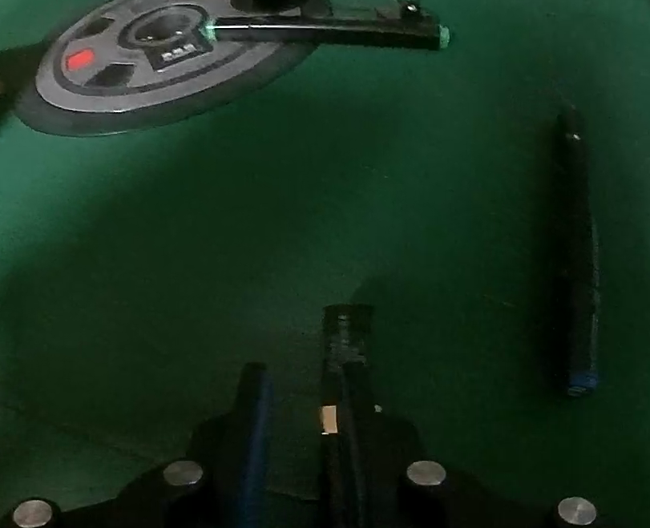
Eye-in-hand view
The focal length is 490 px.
1. Find the depth of the spot at (414, 173).
209 millimeters
2. Is the spot at (506, 161) nearer to the camera than the slim dark bar at (346, 340), or the other way round?
the slim dark bar at (346, 340)
3. the depth at the spot at (6, 93)?
279 millimeters
